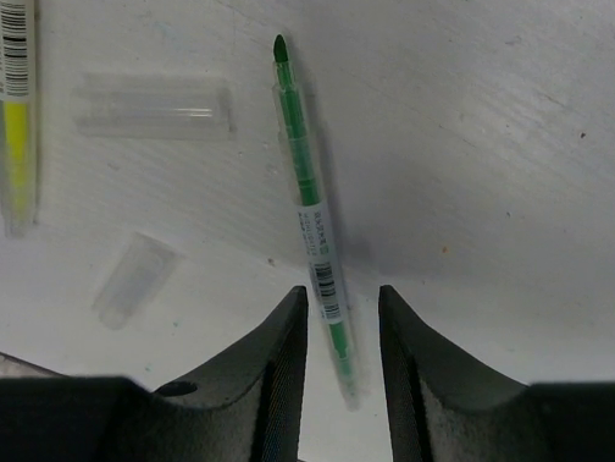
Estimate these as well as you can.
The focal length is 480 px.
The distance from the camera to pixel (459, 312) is 16.4 cm.
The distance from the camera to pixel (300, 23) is 11.6 cm.
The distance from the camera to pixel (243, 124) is 13.4 cm.
